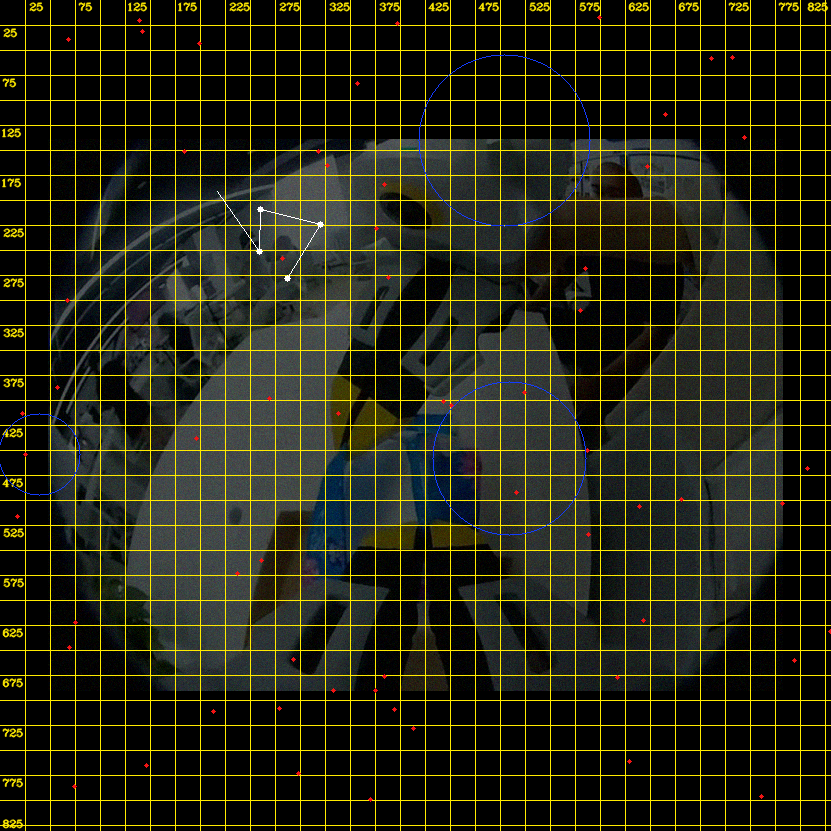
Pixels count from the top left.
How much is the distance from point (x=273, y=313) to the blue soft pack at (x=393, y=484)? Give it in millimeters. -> ~3094 mm.
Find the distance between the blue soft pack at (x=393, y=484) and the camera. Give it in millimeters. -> ~131 mm.
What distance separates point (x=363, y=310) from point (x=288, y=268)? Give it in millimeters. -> ~2828 mm.
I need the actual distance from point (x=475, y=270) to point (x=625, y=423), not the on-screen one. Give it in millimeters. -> ~351 mm.
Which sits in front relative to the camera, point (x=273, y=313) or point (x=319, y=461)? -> Point (x=319, y=461).
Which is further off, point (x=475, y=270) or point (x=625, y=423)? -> Point (x=625, y=423).
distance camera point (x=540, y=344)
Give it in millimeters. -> ~533 mm.
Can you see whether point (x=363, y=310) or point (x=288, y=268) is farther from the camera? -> Point (x=288, y=268).
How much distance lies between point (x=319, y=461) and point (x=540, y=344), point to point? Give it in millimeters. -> ~552 mm.
